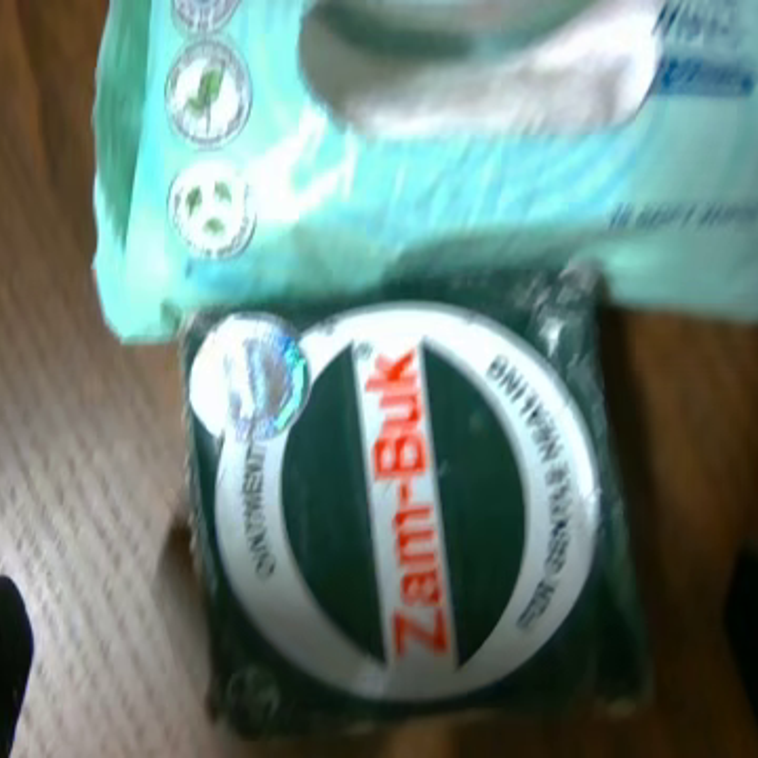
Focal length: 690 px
Question: Is the teal packet seen at [293, 186]'s pixel column index in the image higher than the green packet seen at [411, 529]'s?
Answer: no

Question: Compared with the teal packet seen at [293, 186], which side edge of the frame is the green packet seen at [411, 529] closer to, right or left?
Answer: right

